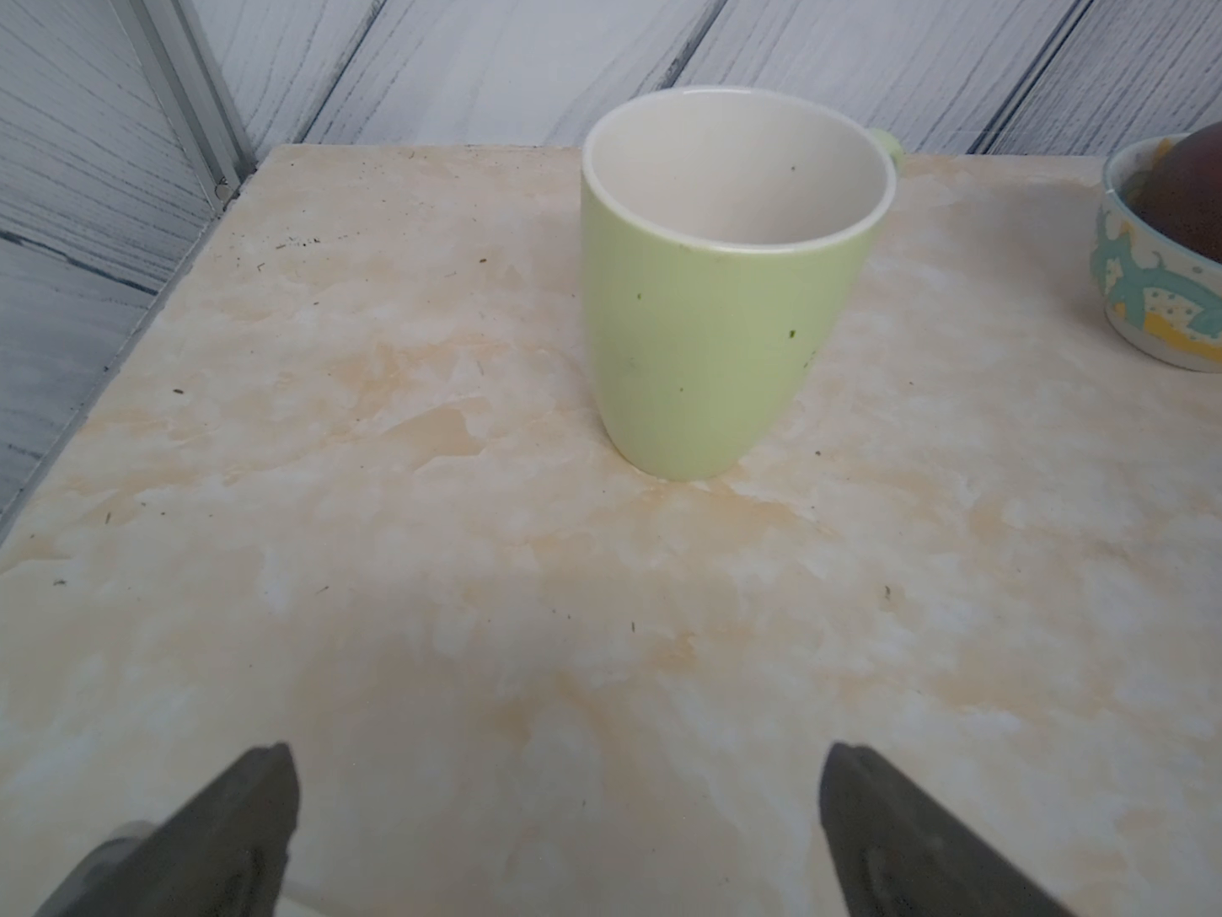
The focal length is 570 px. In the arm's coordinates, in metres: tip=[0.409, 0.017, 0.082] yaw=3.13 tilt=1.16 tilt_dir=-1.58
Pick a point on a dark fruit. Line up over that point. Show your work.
Dark fruit: pixel (1204, 181)
Spot straight below the gripper: (539, 818)
Gap right in the image ≈ 0.258 m
Gap up in the image ≈ 0.185 m
Image right, in the arm's axes = (cos(yaw), sin(yaw)) = (cos(3.13), sin(3.13)) = (-1.000, 0.012)
Image up, in the arm's axes = (-sin(yaw), cos(yaw)) = (-0.012, -1.000)
Move = gap right × image right + gap up × image up = 0.258 × (-1.000, 0.012) + 0.185 × (-0.012, -1.000) = (-0.260, -0.182) m
Goal = tip + move = (0.409, 0.017) + (-0.260, -0.182) = (0.149, -0.165) m
Length of the move = √((-0.260)² + (-0.182)²) = 0.317 m
Lined up to begin with (within 0.02 m)? 0.317 ≥ 0.02, so no
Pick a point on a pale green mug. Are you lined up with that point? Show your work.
Pale green mug: pixel (737, 185)
Spot straight below the gripper: (539, 818)
Gap right in the image ≈ 0.067 m
Gap up in the image ≈ 0.155 m
Image right, in the arm's axes = (cos(yaw), sin(yaw)) = (cos(3.13), sin(3.13)) = (-1.000, 0.012)
Image up, in the arm's axes = (-sin(yaw), cos(yaw)) = (-0.012, -1.000)
Move = gap right × image right + gap up × image up = 0.067 × (-1.000, 0.012) + 0.155 × (-0.012, -1.000) = (-0.069, -0.154) m
Goal = tip + move = (0.409, 0.017) + (-0.069, -0.154) = (0.340, -0.137) m
Length of the move = √((-0.069)² + (-0.154)²) = 0.169 m
Lined up (within 0.02 m)? 0.169 ≥ 0.02, so no
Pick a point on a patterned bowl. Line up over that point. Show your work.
Patterned bowl: pixel (1198, 314)
Spot straight below the gripper: (539, 818)
Gap right in the image ≈ 0.250 m
Gap up in the image ≈ 0.144 m
Image right, in the arm's axes = (cos(yaw), sin(yaw)) = (cos(3.13), sin(3.13)) = (-1.000, 0.012)
Image up, in the arm's axes = (-sin(yaw), cos(yaw)) = (-0.012, -1.000)
Move = gap right × image right + gap up × image up = 0.250 × (-1.000, 0.012) + 0.144 × (-0.012, -1.000) = (-0.252, -0.141) m
Goal = tip + move = (0.409, 0.017) + (-0.252, -0.141) = (0.157, -0.124) m
Length of the move = √((-0.252)² + (-0.141)²) = 0.289 m
Lined up to begin with (within 0.02 m)? 0.289 ≥ 0.02, so no
